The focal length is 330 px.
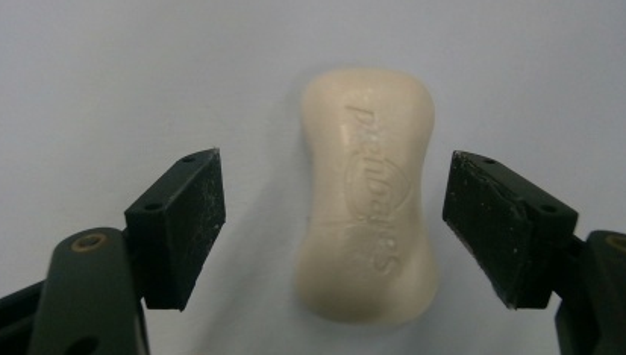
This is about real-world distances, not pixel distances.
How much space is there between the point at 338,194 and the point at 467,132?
0.246 ft

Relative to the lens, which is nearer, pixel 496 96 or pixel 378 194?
pixel 378 194

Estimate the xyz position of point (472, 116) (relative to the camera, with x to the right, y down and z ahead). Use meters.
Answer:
(0.072, -0.028, 0.148)

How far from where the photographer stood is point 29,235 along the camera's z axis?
0.442 feet

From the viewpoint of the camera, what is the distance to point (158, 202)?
74 millimetres

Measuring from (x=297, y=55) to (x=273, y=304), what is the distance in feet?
0.355

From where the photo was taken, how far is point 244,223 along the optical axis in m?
0.138

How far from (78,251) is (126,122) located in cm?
9.0

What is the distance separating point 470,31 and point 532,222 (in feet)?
0.379

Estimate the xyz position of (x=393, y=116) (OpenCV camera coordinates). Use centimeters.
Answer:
(2.7, -2.1, 11.2)

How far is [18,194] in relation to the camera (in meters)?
0.137

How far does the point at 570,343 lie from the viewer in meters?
0.065

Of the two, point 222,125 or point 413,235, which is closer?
point 413,235

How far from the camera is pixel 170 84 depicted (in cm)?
14.5

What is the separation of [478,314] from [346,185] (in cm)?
8.3

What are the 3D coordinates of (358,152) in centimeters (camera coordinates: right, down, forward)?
(1.5, -0.8, 11.1)

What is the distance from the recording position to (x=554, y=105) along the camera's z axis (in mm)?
150

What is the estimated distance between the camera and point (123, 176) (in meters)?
0.139

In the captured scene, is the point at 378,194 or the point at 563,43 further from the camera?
the point at 563,43

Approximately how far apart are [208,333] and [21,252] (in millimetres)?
83

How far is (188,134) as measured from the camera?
143 mm
